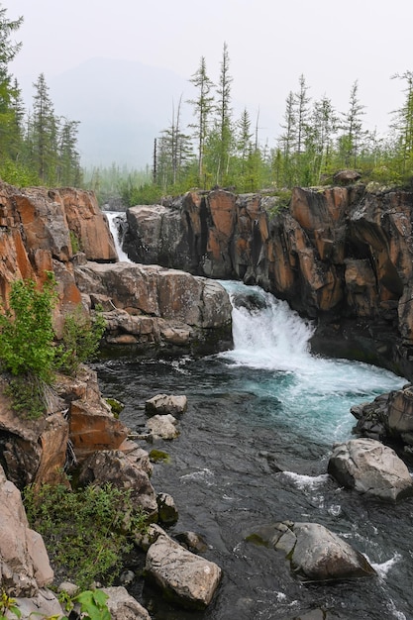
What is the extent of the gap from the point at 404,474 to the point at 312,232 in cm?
1547

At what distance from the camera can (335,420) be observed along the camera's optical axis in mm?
17266

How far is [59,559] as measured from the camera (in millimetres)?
8062

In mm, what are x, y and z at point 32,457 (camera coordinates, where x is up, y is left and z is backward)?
(-3046, 3610, -9156)

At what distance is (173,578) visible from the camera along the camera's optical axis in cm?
820

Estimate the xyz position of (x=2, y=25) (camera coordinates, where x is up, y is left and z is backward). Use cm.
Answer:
(1590, 1139, -2469)

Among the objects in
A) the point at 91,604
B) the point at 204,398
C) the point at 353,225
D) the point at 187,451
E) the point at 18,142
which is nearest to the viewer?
the point at 91,604

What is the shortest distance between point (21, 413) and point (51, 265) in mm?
9650

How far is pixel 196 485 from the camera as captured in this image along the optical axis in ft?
40.4

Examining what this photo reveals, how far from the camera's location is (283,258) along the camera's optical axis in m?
27.5

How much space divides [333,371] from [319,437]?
8102 mm

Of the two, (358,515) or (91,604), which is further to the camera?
(358,515)

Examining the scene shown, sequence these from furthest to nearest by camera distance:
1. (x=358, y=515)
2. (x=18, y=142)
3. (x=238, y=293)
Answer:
1. (x=18, y=142)
2. (x=238, y=293)
3. (x=358, y=515)

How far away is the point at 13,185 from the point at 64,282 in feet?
18.3

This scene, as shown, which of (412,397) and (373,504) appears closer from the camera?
(373,504)

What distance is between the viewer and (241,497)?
39.1 ft

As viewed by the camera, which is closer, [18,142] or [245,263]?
[245,263]

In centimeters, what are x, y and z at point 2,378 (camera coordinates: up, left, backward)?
(-148, 438, -948)

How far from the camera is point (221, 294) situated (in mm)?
26875

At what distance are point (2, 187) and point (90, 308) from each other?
8066mm

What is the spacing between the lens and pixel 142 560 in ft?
29.7

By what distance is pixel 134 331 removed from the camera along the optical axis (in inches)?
939

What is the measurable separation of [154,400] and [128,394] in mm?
2154
